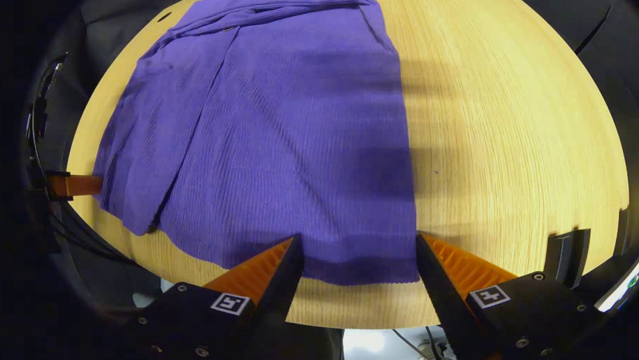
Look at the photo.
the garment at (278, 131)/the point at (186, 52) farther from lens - the point at (186, 52)
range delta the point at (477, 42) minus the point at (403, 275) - 1.2 inches
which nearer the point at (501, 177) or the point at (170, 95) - the point at (501, 177)
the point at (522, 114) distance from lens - 5.3 inches
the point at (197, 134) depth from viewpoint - 6.8 inches
